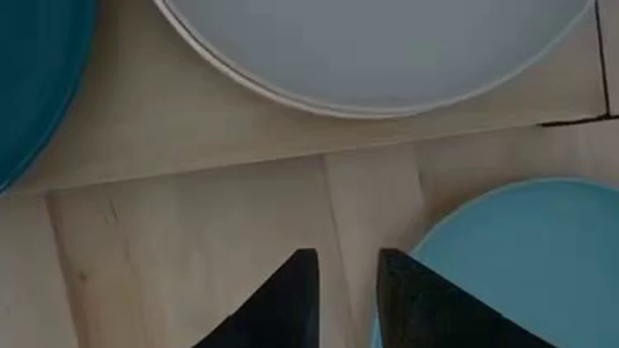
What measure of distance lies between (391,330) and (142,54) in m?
0.174

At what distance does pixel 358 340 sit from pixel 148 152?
0.143 meters

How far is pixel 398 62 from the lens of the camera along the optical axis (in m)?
0.211

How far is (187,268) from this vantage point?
27.0 cm

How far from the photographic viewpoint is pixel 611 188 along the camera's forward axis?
0.912 feet

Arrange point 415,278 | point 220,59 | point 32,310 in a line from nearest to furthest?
point 415,278 < point 220,59 < point 32,310

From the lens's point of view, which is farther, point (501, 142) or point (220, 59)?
point (501, 142)

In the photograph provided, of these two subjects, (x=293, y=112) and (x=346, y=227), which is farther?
(x=346, y=227)

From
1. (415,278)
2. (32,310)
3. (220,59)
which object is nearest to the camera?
(415,278)

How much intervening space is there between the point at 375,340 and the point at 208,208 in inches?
4.25

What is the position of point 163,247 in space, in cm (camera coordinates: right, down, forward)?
(-7.3, 3.7, 26.8)

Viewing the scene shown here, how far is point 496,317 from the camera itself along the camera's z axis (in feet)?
0.245

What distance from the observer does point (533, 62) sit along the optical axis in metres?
0.197

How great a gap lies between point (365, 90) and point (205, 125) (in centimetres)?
6.9

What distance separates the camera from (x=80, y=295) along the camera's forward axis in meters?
0.265

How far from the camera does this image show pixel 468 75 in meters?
0.206

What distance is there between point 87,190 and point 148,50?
84 millimetres

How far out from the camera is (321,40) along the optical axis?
0.694 ft

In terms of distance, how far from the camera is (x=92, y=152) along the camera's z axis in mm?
225

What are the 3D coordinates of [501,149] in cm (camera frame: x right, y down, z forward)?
(10.0, -1.3, 28.2)

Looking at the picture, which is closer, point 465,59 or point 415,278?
point 415,278

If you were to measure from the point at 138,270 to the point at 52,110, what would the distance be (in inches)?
3.99

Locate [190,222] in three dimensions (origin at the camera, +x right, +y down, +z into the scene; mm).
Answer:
(-60, 24, 269)
